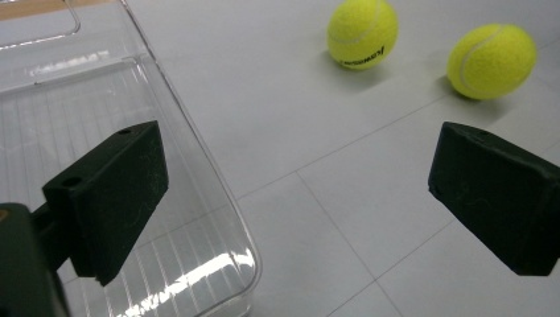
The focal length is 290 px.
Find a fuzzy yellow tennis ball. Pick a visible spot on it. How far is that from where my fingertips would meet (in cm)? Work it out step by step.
Where the fingertips would meet: pixel (292, 146), depth ~ 10.8 cm
Fuzzy yellow tennis ball: pixel (493, 57), depth ~ 24.0 cm
Ahead = object depth - fingertip depth = 24.0 - 10.8 = 13.2 cm
Right of the fingertips ~ 17.5 cm
Down from the fingertips ~ -8.1 cm
Distance = sqrt(ahead**2 + right**2 + down**2) = sqrt(13.2**2 + 17.5**2 + (-8.1)**2) = 23.4 cm
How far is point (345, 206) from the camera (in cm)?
20.6
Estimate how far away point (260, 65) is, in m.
0.287
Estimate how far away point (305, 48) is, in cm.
31.0
